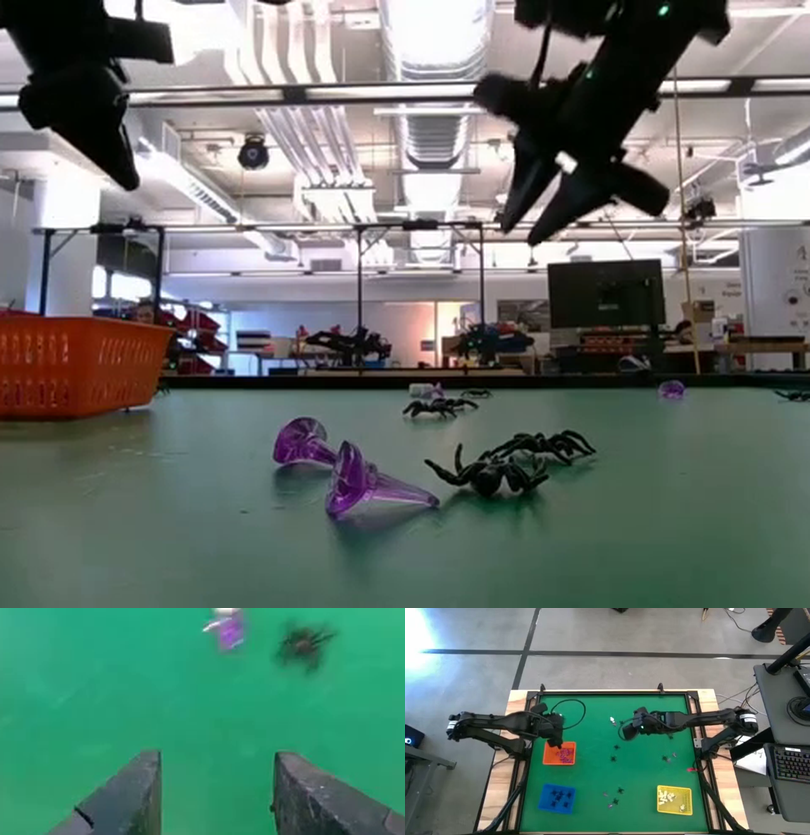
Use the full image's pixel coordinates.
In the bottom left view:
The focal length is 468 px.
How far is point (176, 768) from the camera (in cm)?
25.7
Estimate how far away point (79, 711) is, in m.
0.284
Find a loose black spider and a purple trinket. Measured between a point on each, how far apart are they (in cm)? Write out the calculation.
Loose black spider: at (303, 644), depth: about 25.4 cm
Purple trinket: at (227, 630), depth: about 26.8 cm
Offset across the image: about 4.2 cm
Depth offset = 26.8 - 25.4 = 1.4 cm
Total distance = sqrt(offset across the image^2 + depth offset^2) = sqrt(4.2^2 + 1.4^2) = 4.4 cm
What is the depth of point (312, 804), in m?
0.081
